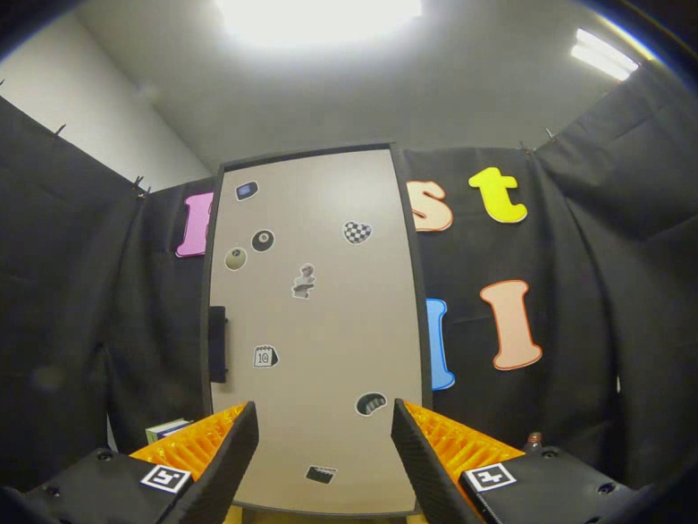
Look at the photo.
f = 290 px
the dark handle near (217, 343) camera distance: 423 millimeters
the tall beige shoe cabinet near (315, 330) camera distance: 441 millimeters
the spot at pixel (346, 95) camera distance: 1890 millimeters
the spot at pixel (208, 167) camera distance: 2627 millimeters
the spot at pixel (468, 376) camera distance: 861 millimeters
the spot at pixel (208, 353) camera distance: 413 millimeters
